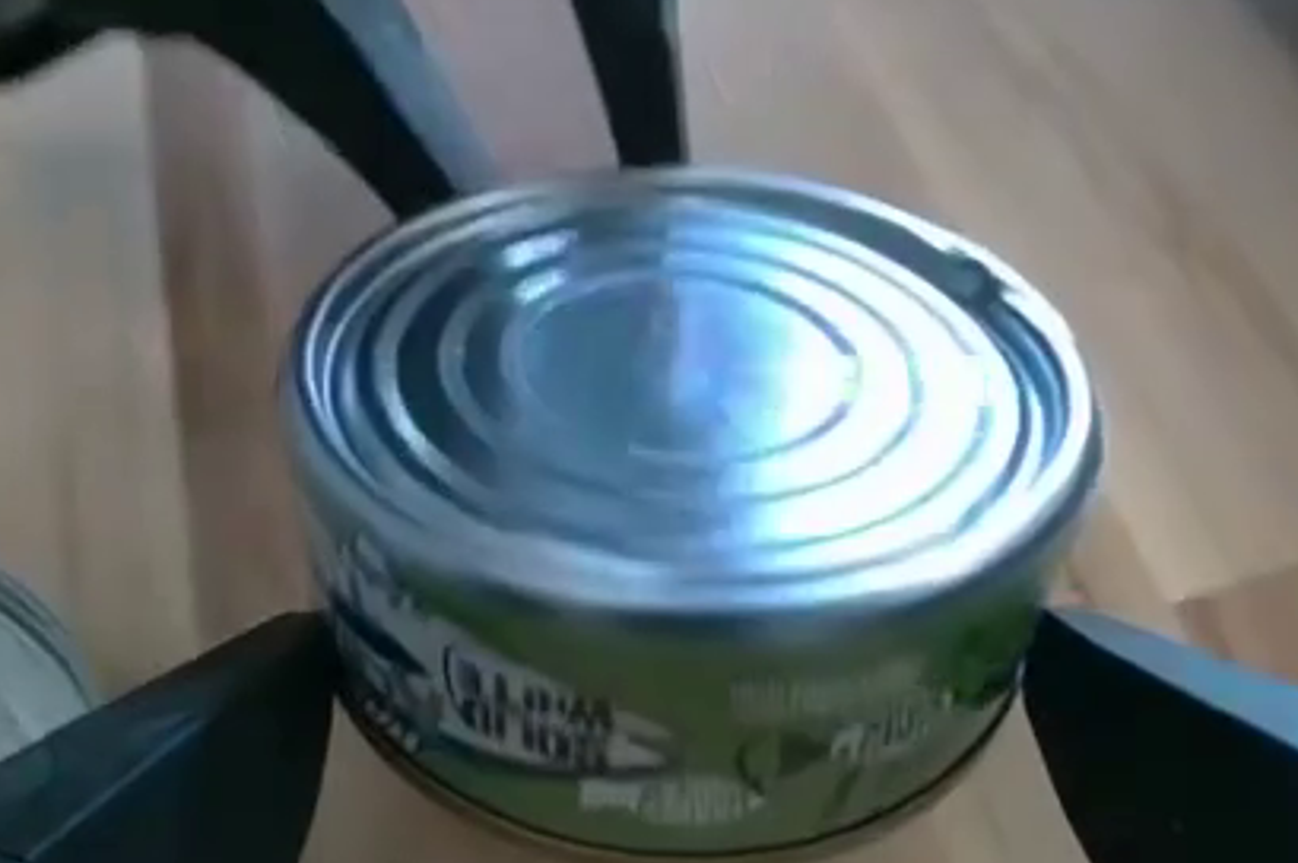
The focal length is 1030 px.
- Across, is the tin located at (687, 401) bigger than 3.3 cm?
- yes
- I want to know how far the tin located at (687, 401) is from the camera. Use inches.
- roughly 3.8 in
